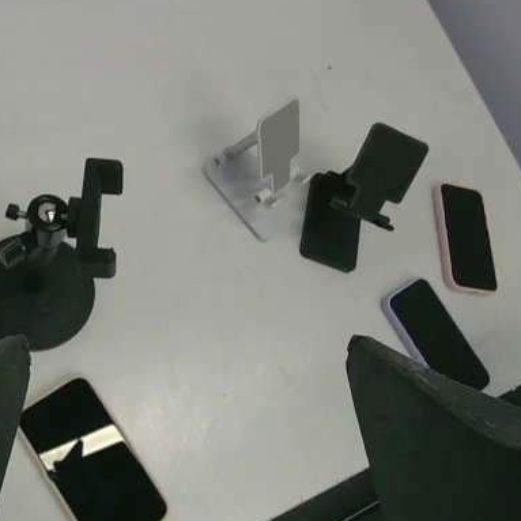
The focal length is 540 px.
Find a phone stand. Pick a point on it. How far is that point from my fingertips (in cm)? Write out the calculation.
Where the fingertips would meet: at (187, 346), depth ≈ 14.9 cm
Phone stand: at (348, 197), depth ≈ 56.7 cm
Forward = object depth - fingertip depth = 56.7 - 14.9 = 41.8 cm
Right of the fingertips ≈ 16.7 cm
Down from the fingertips ≈ -11.0 cm
Distance = √(forward² + right² + down²) = √(41.8² + 16.7² + (-11.0)²) = 46.3 cm
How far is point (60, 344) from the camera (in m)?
0.488
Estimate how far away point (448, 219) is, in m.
0.683
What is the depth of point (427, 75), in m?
0.778
